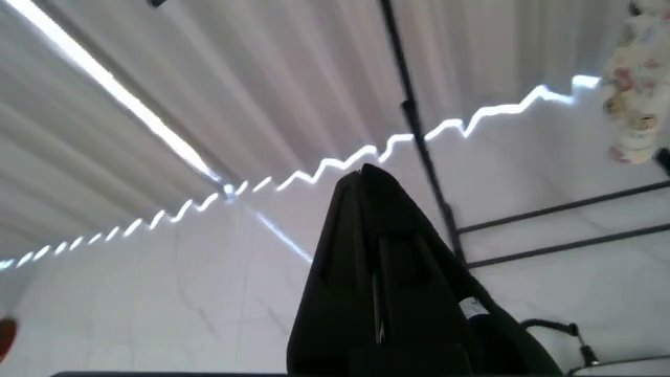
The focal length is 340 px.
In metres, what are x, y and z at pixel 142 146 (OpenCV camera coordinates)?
(-0.873, -0.209, 1.537)

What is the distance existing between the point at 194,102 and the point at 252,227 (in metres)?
0.638

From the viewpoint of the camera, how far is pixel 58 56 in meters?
1.181

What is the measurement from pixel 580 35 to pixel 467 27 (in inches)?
17.12

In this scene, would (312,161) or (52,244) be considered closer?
(312,161)

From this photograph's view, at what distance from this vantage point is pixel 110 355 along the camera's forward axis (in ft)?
5.093

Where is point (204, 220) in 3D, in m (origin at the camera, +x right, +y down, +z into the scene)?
(-0.689, 0.155, 1.810)

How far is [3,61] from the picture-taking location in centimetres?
118.5

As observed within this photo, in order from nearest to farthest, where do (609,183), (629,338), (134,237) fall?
(629,338)
(609,183)
(134,237)

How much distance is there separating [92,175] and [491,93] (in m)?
1.915

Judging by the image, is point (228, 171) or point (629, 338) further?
point (228, 171)

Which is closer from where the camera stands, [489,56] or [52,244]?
[489,56]

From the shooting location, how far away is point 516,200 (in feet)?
4.056

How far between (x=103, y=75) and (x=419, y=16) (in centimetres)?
117.2

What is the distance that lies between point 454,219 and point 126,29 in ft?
4.392

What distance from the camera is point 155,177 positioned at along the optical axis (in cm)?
171.7

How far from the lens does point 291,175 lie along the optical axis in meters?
1.744

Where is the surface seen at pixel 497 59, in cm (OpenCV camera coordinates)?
(63.5, -51.2, 129.3)

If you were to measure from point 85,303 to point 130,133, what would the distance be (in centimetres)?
102.4

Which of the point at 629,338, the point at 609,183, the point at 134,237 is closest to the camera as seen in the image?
the point at 629,338

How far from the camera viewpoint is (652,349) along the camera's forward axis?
0.884 m

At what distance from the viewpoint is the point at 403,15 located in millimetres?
1135

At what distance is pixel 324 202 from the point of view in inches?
62.05
